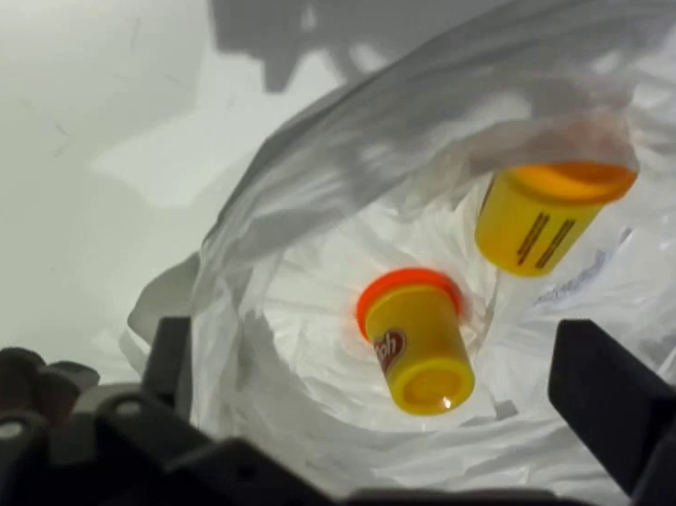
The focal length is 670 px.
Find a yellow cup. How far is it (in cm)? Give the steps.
Position in the image: (410, 303)
Edges: (402, 270), (425, 414)
Span in pixels = √((425 - 402)² + (414 - 270)²) = 146 px
Actual span ≈ 6.8 cm
Depth = focal length · actual span / span in pixels = 670 · 6.8 / 146 = 31.2 cm
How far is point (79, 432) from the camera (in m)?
0.116
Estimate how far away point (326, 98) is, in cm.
27.4
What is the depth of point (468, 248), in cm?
31.8
